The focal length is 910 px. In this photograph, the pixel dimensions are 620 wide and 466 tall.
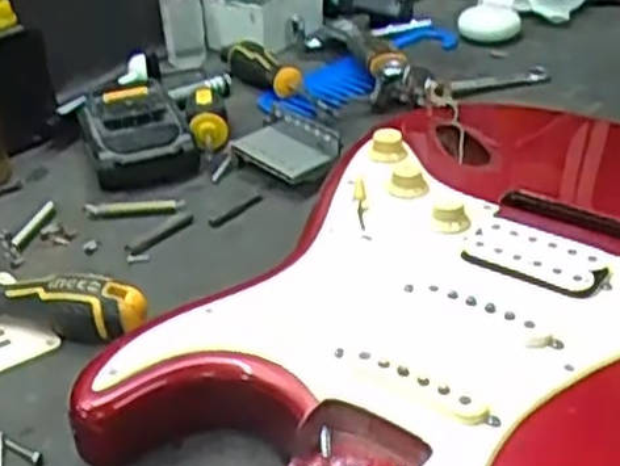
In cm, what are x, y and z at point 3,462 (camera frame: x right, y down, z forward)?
(-14.7, 11.0, 43.1)

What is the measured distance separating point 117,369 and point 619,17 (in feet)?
2.06

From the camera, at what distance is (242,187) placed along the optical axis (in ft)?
2.16

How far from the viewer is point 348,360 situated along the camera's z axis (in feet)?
1.35

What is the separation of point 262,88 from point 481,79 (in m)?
0.19

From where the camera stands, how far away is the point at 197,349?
0.43m

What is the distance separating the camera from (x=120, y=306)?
0.49 metres

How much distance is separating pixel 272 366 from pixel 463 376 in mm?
87

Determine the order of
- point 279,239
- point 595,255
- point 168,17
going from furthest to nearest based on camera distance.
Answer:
point 168,17, point 279,239, point 595,255

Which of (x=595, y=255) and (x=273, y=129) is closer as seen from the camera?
(x=595, y=255)

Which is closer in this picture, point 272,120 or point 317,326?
point 317,326

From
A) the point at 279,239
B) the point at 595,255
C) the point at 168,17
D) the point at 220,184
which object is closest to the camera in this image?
the point at 595,255

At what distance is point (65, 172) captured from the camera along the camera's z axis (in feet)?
2.24

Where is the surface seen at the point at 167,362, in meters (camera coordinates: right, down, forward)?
(-0.066, 0.060, 0.418)

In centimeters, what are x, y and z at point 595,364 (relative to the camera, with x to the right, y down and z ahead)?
(12.5, 5.8, 40.7)

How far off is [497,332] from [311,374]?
0.283 feet

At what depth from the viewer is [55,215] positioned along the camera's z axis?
62.9 cm

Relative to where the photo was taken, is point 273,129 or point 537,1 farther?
point 537,1

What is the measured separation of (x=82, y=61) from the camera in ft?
2.69

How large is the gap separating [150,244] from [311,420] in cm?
23.3

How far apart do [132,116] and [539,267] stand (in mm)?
348

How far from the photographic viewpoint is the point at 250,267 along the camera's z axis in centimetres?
57.7

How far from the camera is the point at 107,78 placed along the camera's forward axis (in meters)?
0.83
